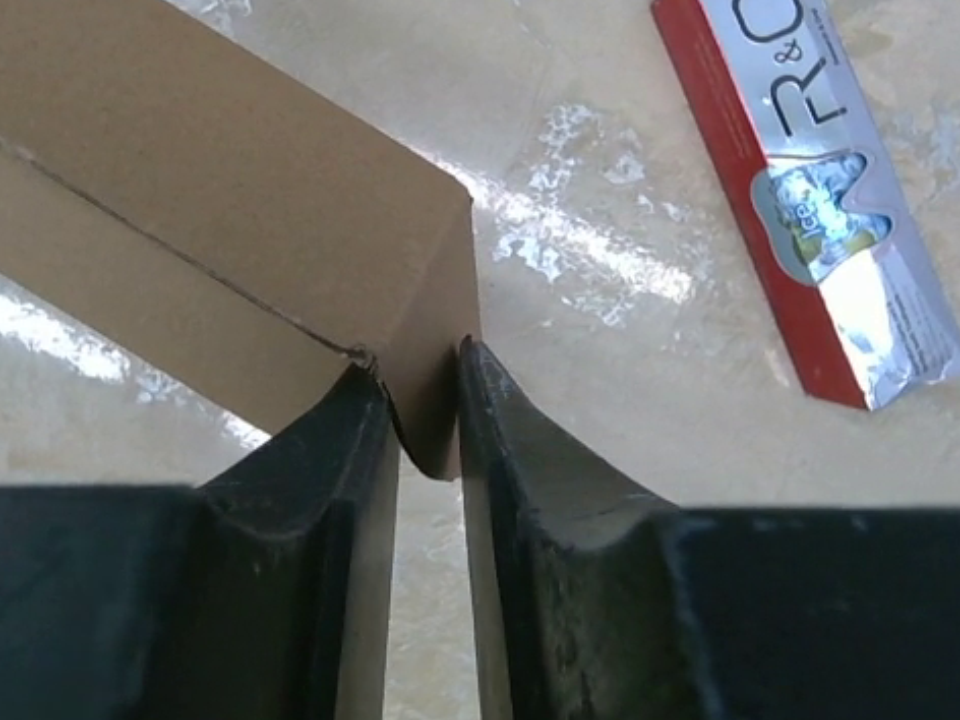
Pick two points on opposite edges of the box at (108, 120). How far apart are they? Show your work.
True size ≈ 6.4 cm
Endpoints: (12, 278), (175, 10)
Apparent size = √((175 − 12)² + (278 − 10)²) = 314 px
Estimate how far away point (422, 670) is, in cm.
33.7
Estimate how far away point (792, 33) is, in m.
0.304
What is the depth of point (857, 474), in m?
0.348
